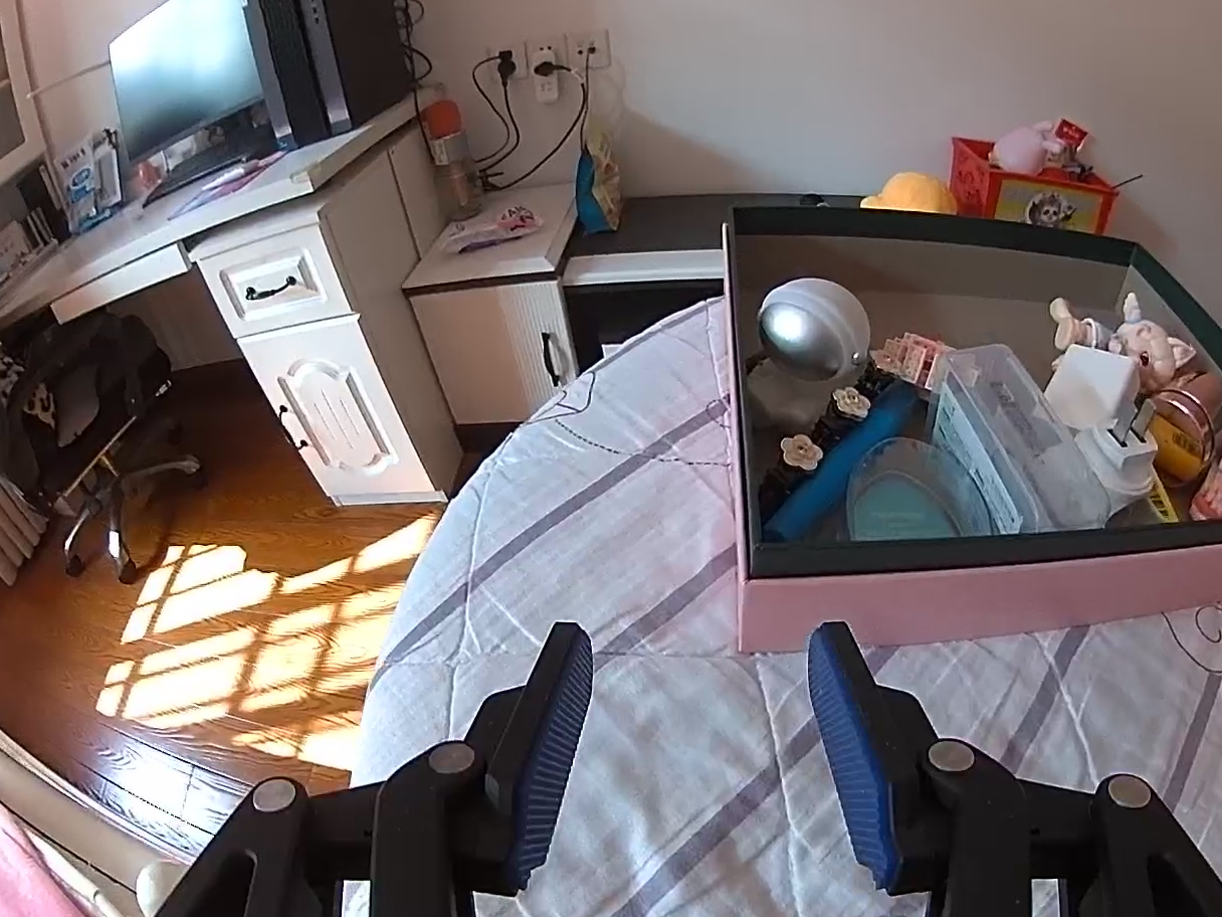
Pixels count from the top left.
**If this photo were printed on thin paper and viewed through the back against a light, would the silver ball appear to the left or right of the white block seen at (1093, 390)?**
right

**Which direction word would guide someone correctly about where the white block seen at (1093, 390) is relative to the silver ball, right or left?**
right

